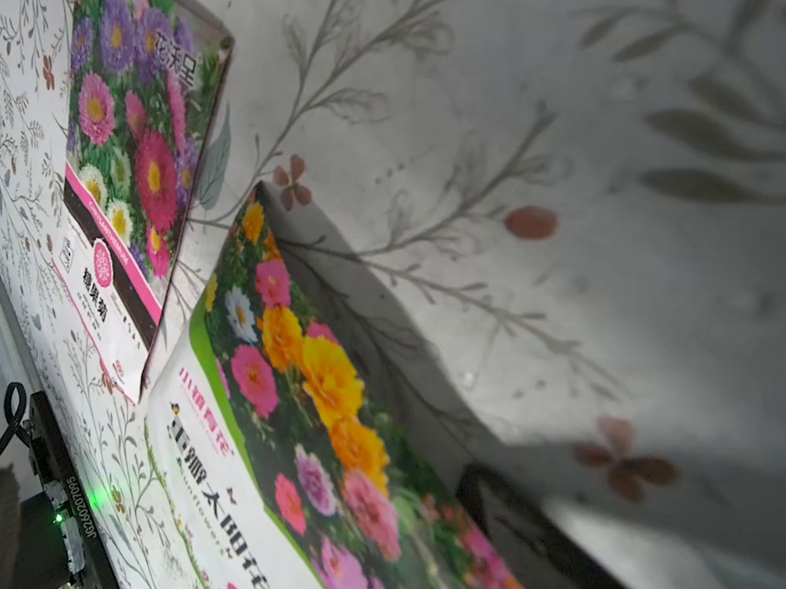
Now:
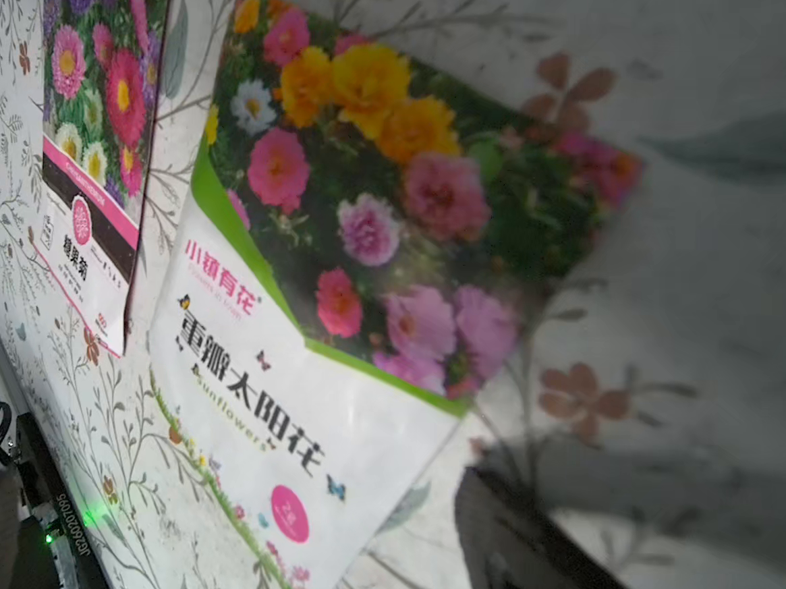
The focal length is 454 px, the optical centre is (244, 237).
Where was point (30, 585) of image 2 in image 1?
[37, 562]
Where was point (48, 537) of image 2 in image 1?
[58, 516]
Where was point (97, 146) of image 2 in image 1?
[123, 206]
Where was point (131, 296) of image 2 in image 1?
[149, 360]
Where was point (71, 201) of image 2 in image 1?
[92, 239]
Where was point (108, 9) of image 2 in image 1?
[143, 84]
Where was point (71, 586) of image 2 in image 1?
[78, 562]
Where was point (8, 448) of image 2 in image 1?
[23, 424]
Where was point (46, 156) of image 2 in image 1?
[69, 183]
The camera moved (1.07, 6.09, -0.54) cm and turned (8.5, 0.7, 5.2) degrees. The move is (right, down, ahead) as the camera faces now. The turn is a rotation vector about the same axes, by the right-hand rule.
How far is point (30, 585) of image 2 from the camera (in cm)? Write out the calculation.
In image 1: (37, 562)
Lens distortion: small, but non-square pixels can throw off triangulation
Depth ≈ 28.2 cm
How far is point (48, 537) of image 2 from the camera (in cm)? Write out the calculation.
In image 1: (58, 516)
Lens distortion: small, but non-square pixels can throw off triangulation
Depth ≈ 29.5 cm
